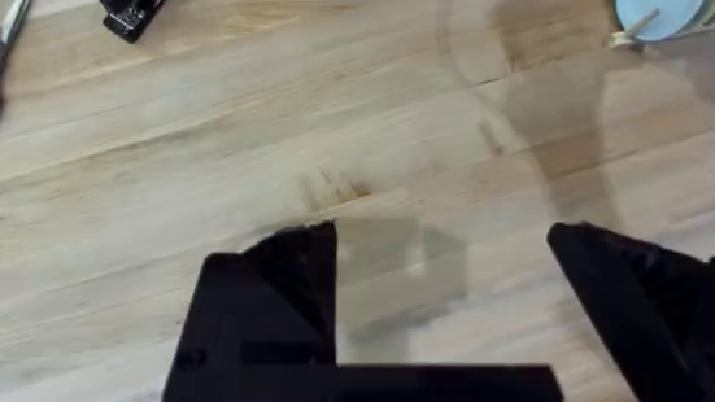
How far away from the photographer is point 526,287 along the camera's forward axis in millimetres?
551

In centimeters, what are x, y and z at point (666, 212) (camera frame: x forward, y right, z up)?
(57.3, 36.3, -1.3)

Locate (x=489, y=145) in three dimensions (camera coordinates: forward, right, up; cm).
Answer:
(56.8, 15.6, 6.5)

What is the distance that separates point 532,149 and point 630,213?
0.135m

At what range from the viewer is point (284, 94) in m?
0.559

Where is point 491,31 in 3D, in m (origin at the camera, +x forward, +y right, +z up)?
(0.585, 0.163, 0.207)

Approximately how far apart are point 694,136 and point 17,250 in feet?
2.635

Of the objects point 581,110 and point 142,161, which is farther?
point 581,110

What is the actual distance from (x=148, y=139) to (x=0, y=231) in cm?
19.4

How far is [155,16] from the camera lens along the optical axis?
0.558 m

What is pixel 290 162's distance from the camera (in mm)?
550

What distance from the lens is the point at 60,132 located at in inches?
21.08

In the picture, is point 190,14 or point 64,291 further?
point 190,14

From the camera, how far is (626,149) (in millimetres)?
579

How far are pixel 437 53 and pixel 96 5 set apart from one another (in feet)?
1.366

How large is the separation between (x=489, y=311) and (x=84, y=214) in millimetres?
475

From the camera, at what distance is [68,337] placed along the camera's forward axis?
0.510 meters

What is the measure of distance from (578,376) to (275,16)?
1.794ft

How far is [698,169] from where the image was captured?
1.910 ft

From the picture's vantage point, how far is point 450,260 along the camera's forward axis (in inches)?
21.61

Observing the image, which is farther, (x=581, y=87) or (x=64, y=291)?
(x=581, y=87)
